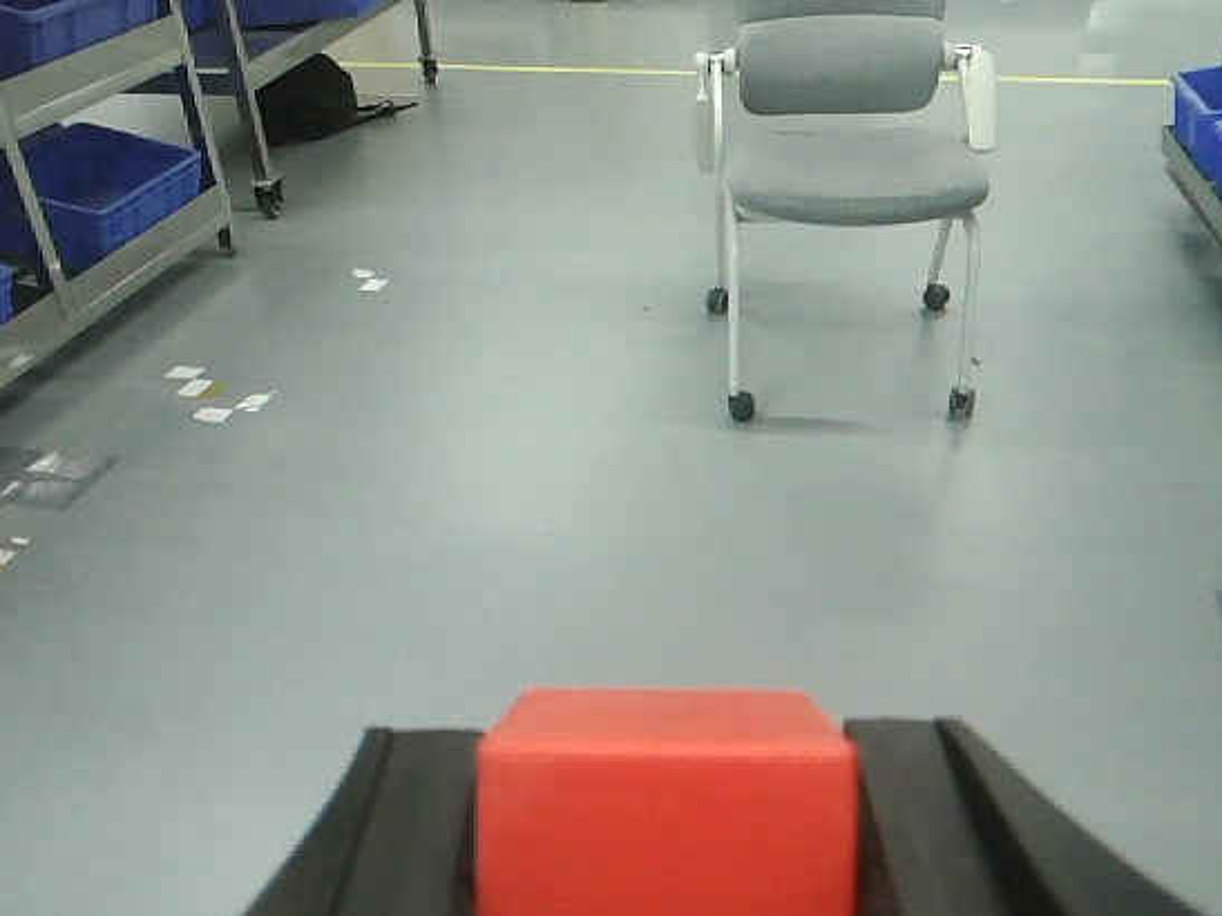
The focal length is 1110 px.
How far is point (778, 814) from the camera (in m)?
0.095
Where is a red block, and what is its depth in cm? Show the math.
Position in the image: (669, 832)
Edges: (476, 881), (854, 881)
Size in pixels = 854 − 476 = 378 px
Actual size ≈ 3.2 cm
Distance = focal length × actual size ÷ size in pixels = 1110 × 3.2 ÷ 378 = 9.4 cm
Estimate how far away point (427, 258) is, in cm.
273.5
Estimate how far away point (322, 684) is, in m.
1.548
